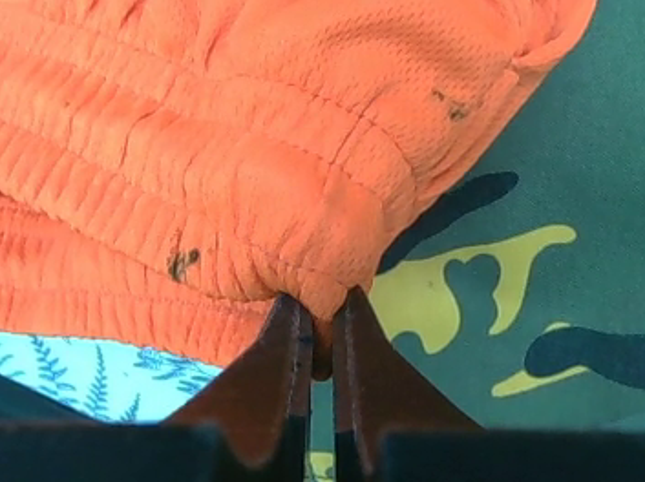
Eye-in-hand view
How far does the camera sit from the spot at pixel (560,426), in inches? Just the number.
8.8
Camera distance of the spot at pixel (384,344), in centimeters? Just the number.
10.7
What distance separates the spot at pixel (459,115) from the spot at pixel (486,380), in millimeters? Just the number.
117
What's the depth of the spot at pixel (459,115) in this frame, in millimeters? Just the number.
142
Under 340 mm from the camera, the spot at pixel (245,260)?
yep
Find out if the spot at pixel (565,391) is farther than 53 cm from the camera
nope
